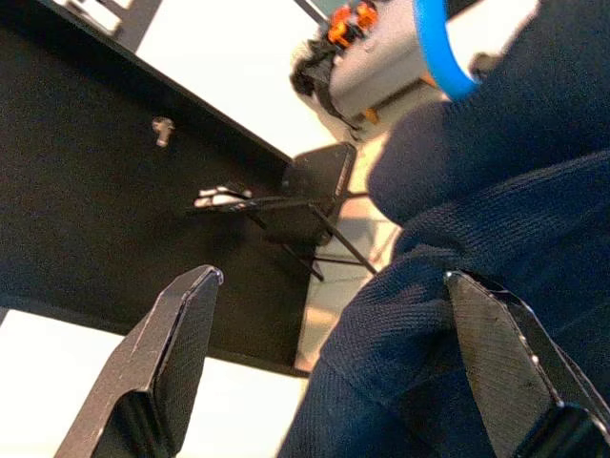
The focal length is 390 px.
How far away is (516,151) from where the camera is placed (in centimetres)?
10.5

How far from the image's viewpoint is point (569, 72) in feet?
0.300

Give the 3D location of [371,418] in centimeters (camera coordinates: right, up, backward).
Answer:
(2.0, -5.6, -11.2)

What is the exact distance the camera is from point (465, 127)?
0.108 metres

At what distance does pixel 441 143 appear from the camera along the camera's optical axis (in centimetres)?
11.5

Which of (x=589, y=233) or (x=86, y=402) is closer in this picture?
(x=86, y=402)

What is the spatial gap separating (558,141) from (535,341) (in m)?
0.057

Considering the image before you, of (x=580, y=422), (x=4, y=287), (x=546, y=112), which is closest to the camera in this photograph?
(x=580, y=422)

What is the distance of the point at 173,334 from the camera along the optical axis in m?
0.078

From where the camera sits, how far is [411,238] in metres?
0.123

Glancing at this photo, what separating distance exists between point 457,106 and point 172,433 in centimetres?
10.8

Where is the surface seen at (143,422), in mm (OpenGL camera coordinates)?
(-29, -35, -68)

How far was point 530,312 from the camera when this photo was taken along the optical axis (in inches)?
3.16

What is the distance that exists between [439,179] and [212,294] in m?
0.075

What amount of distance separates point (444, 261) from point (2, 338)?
107.7cm

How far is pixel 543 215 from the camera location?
101mm

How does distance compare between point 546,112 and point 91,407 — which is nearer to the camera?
point 91,407

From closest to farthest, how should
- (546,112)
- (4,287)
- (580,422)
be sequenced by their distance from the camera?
(580,422)
(546,112)
(4,287)

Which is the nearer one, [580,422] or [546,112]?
[580,422]

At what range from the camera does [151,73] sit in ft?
3.526

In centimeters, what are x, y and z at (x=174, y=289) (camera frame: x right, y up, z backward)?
(-3.2, -1.5, -9.4)

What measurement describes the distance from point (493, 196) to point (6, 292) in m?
1.090

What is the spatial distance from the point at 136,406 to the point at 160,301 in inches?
1.11
